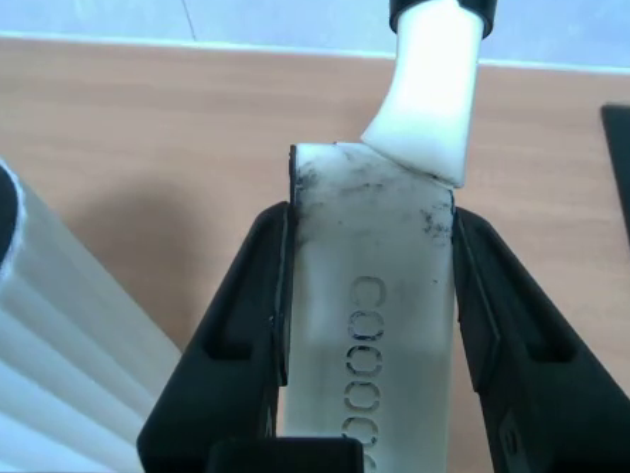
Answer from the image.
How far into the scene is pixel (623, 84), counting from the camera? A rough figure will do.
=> Depth: 483 mm.
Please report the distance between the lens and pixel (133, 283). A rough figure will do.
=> The camera is 413 mm from pixel (133, 283).
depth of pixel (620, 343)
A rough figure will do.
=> Approximately 339 mm.
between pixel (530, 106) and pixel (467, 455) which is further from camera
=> That would be pixel (530, 106).
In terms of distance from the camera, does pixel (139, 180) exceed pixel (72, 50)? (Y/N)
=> N
